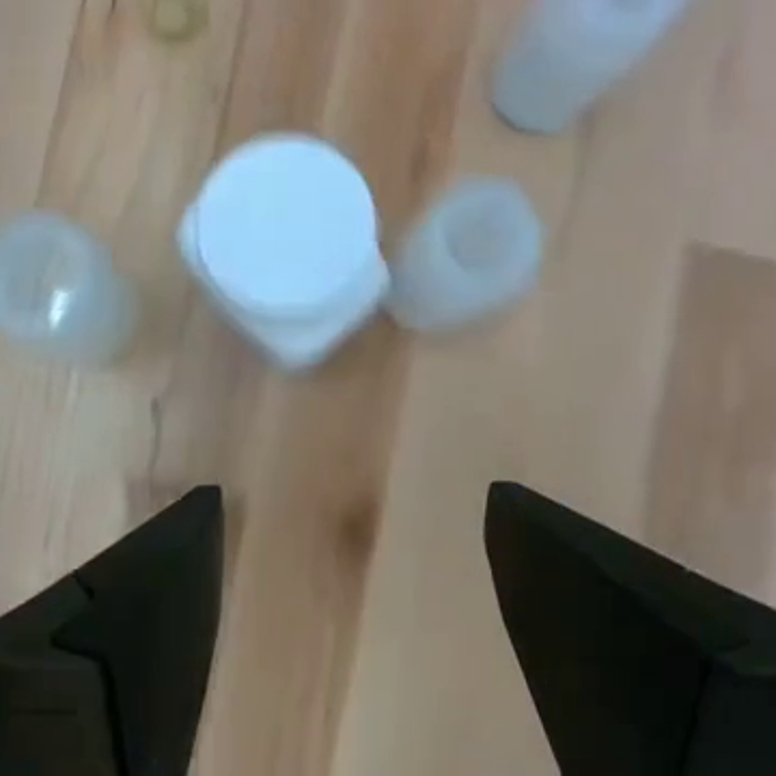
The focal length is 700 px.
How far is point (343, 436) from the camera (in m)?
0.231
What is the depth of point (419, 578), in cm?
23.1
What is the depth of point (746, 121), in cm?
24.4
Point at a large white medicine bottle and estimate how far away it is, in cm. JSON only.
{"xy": [283, 244], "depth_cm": 15.1}
